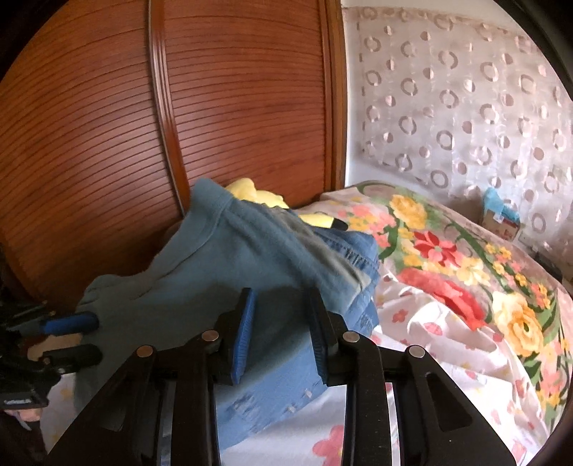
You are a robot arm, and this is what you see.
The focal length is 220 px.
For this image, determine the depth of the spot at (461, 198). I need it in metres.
The camera is 1.236 m from the spot at (461, 198).

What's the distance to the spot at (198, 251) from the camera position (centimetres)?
It's roughly 15.6 cm from the lens.

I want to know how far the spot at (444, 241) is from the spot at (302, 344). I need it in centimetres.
About 90.2 cm.

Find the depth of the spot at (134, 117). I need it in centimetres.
45.2 cm.

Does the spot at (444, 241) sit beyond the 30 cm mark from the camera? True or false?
True

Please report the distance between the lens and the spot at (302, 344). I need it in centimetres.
Roughly 11.1 cm.

